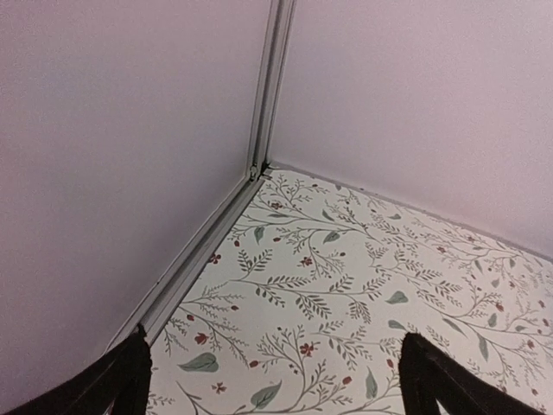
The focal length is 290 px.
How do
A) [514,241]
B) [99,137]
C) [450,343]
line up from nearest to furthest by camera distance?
[99,137]
[450,343]
[514,241]

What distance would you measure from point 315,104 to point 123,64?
351 millimetres

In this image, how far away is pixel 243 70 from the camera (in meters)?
0.379

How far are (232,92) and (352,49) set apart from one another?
7.85 inches

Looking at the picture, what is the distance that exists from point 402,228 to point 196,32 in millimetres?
381

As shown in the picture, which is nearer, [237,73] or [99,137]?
[99,137]

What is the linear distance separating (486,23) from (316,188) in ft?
1.278

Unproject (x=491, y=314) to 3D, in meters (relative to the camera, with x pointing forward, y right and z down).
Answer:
(0.301, 0.289, 0.147)

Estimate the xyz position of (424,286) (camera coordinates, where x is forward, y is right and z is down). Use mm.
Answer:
(331, 191, 105)

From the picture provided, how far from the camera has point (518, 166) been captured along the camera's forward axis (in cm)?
39.3

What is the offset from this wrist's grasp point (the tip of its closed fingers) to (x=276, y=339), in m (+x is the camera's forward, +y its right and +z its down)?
(0.160, 0.001, 0.073)

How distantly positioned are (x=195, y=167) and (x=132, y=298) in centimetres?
16.2

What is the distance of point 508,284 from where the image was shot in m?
0.348

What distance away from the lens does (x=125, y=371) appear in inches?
2.91

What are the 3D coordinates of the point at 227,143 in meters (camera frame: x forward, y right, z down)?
(0.409, -0.066, -0.086)

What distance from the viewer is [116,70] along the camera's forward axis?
0.551 feet

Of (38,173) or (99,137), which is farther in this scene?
(99,137)

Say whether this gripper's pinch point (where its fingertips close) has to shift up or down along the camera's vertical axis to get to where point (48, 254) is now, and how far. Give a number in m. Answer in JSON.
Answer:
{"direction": "up", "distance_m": 0.019}

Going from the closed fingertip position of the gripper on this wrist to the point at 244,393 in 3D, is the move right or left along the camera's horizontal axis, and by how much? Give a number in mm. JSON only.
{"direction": "left", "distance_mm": 25}

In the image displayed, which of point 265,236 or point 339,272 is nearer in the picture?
point 339,272

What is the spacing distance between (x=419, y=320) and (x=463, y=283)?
4.57 inches

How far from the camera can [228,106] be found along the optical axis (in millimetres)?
372

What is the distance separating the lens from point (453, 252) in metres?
0.393

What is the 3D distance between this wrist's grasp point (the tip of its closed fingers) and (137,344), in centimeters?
4.8

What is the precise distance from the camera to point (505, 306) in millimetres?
313

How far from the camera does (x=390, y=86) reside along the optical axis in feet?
1.359

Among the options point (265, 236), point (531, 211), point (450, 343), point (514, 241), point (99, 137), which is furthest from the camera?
point (514, 241)
